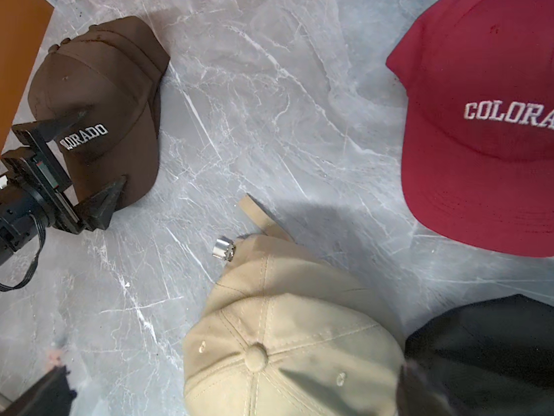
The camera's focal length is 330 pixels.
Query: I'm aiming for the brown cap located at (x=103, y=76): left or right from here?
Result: left
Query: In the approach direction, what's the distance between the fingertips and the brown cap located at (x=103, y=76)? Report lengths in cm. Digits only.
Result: 39.8
